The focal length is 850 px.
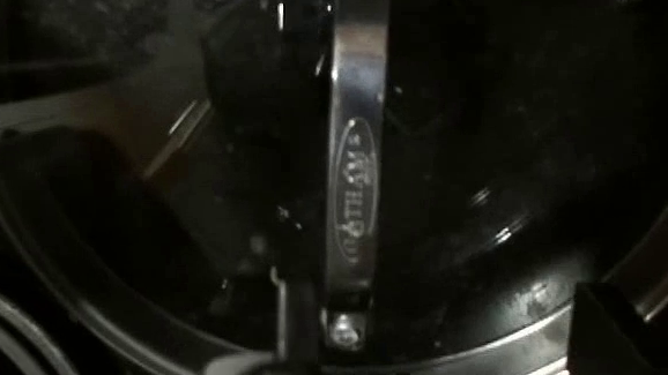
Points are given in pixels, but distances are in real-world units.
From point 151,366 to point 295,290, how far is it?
5.43 inches

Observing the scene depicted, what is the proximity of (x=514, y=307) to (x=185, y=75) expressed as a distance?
0.138 metres

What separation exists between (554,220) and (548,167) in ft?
0.064

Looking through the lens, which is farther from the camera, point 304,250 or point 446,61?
point 304,250

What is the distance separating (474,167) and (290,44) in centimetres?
7.1

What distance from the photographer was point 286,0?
0.249 m

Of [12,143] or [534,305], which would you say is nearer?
[12,143]

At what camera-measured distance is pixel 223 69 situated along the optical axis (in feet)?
0.847

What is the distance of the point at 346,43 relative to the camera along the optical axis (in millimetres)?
194

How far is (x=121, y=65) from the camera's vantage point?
25.7 centimetres

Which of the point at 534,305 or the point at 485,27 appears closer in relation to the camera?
the point at 485,27

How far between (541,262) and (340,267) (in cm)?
10.9

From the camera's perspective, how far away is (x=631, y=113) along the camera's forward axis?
0.872 ft

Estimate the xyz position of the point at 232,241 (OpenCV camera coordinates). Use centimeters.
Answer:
(-3.4, 1.9, 28.5)

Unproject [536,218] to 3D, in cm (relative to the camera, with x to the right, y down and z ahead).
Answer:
(6.6, 1.1, 28.2)

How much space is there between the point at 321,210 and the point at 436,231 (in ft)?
0.127

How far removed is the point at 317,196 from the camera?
0.278 metres

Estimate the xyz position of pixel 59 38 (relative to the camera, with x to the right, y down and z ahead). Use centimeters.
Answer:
(-8.2, -4.5, 25.3)

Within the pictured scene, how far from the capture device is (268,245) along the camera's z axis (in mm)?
286

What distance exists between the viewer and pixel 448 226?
28.3 centimetres

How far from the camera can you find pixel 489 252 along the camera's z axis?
28.7 cm
